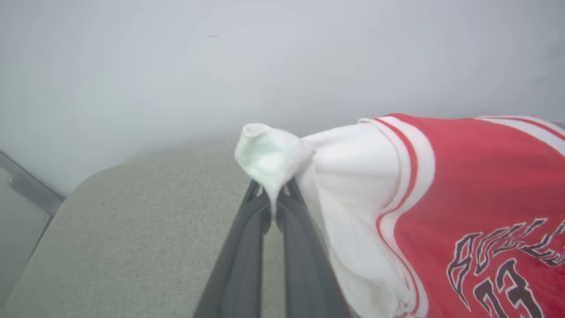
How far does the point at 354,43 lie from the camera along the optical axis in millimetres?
419

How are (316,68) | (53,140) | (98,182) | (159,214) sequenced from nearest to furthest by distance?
1. (159,214)
2. (98,182)
3. (316,68)
4. (53,140)

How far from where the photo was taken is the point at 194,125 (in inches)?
21.38

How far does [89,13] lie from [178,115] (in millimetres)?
243

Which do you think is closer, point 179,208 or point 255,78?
point 179,208

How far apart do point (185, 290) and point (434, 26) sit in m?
0.589

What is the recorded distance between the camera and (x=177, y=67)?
44.0cm

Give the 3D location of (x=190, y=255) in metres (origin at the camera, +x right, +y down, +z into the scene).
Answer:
(-0.112, 0.128, 0.266)

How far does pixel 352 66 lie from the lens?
0.451m

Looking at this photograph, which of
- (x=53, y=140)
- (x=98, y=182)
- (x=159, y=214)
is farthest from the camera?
(x=53, y=140)

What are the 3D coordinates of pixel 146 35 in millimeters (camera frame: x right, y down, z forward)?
(-251, -220, 395)

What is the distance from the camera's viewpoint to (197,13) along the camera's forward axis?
1.231 ft

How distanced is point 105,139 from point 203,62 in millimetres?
373

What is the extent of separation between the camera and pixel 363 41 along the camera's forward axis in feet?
1.366

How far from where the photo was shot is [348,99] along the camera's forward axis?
1.656 feet

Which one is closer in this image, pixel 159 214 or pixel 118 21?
pixel 159 214

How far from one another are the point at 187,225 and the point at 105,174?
0.215 m

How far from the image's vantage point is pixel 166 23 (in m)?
0.382

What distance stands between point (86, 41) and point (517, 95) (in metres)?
0.981

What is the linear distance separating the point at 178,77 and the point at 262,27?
8.06 inches

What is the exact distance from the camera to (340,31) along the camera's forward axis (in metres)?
0.403

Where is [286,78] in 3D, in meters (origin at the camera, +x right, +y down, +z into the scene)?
(0.012, -0.159, 0.465)

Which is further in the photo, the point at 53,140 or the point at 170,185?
the point at 53,140
